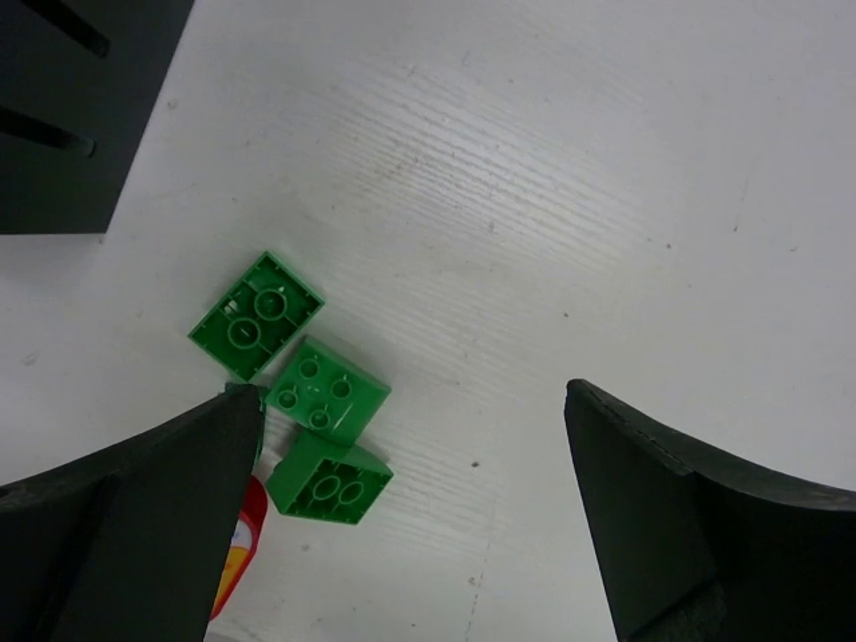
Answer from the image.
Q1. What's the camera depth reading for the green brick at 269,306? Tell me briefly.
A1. Its depth is about 218 mm.

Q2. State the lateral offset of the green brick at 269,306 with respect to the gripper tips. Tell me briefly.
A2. Roughly 61 mm left for the green brick at 269,306.

